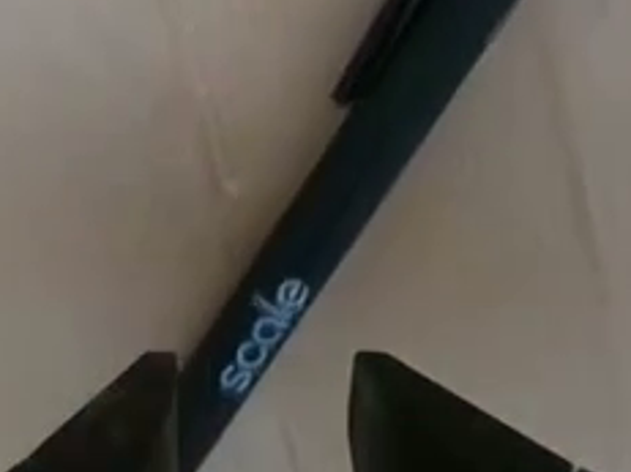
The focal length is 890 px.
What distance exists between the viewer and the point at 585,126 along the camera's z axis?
121mm

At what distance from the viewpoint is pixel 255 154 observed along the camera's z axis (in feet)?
0.396

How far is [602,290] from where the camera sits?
0.127 meters

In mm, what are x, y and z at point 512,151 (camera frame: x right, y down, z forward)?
(25, -11, 122)

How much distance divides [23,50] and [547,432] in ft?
0.298

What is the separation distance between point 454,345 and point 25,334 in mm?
62

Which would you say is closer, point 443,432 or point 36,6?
point 443,432

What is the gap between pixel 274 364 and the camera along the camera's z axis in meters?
0.128

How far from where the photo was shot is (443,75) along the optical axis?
0.374 feet

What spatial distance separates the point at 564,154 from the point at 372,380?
4.4 cm

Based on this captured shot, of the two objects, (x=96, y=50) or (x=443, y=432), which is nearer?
(x=443, y=432)

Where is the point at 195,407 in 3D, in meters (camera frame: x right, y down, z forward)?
(-0.017, 0.024, 0.121)

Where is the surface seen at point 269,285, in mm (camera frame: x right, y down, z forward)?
(-7, 7, 118)

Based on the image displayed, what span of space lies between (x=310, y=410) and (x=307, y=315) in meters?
0.015

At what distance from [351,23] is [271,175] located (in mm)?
22

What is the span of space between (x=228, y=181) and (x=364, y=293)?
2.5 cm

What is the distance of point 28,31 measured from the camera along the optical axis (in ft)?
0.378

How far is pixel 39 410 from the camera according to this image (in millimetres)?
130

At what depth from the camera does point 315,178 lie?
117 mm

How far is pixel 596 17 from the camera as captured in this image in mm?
118
